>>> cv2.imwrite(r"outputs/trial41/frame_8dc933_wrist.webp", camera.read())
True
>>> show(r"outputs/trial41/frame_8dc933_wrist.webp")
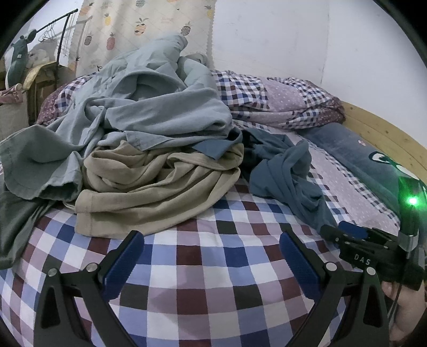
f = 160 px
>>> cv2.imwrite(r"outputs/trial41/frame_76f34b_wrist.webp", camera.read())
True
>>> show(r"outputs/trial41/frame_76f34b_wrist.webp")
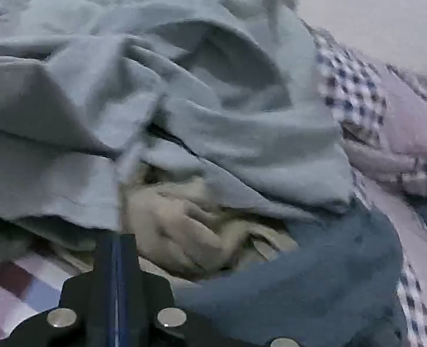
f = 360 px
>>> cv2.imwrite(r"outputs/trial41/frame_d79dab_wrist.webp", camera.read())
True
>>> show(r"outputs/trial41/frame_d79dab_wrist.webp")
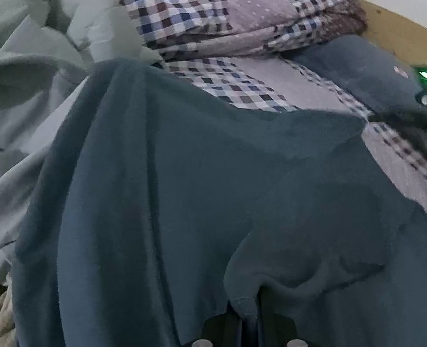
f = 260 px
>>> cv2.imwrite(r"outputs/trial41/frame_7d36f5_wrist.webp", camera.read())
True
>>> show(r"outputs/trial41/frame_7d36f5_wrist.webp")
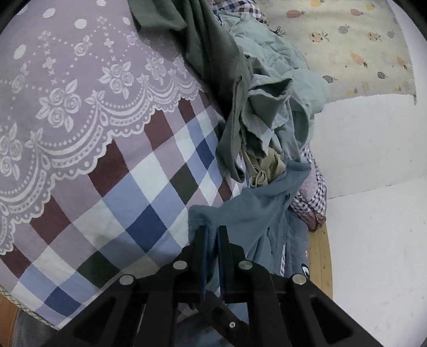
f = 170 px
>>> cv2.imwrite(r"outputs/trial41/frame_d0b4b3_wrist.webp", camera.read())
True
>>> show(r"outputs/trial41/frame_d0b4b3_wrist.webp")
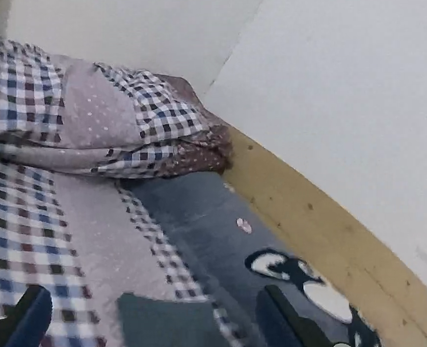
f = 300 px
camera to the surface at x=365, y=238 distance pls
Its depth is about 84.7 cm.
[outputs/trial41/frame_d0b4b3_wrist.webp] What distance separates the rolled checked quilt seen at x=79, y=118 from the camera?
Its depth is about 72.3 cm.
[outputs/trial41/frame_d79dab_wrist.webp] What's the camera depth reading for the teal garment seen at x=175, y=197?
About 20.0 cm from the camera.
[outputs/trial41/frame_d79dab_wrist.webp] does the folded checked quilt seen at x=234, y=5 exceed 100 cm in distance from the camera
no
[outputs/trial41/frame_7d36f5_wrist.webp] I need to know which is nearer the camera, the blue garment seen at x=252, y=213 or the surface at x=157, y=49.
It's the surface at x=157, y=49.
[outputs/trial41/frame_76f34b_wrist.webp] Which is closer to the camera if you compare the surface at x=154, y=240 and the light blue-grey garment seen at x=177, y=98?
Going with the surface at x=154, y=240.
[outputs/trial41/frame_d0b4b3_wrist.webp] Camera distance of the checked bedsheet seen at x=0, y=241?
Approximately 40.4 cm.
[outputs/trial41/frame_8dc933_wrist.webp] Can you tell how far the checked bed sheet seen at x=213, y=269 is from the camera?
Roughly 14.2 cm from the viewpoint.
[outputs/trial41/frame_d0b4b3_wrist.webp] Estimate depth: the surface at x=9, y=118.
Close to 56.2 cm.
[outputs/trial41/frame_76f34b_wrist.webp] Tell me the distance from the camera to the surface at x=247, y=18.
Roughly 46.8 cm.
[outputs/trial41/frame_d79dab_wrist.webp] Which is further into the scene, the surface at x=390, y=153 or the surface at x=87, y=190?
The surface at x=390, y=153, by depth.
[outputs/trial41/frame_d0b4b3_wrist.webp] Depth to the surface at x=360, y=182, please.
It's 95.8 cm away.
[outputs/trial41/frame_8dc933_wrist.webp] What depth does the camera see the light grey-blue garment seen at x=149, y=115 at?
Its depth is about 22.8 cm.
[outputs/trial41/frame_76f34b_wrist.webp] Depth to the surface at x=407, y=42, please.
About 122.6 cm from the camera.
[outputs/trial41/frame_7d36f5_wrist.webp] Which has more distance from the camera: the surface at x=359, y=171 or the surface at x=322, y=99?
The surface at x=359, y=171 is the more distant one.
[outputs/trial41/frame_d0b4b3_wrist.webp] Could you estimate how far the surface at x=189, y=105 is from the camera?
Maybe 104.3 cm.
